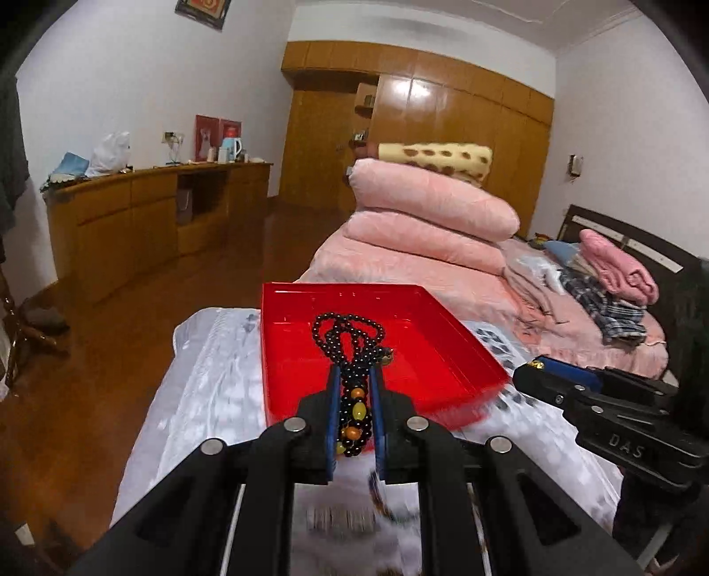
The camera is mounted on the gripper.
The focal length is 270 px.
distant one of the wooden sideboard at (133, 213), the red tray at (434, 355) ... The wooden sideboard.
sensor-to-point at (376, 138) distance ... 278 centimeters.
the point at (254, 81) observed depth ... 212 centimeters.
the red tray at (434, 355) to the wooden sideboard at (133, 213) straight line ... 154 centimeters.
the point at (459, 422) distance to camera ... 25 centimeters.
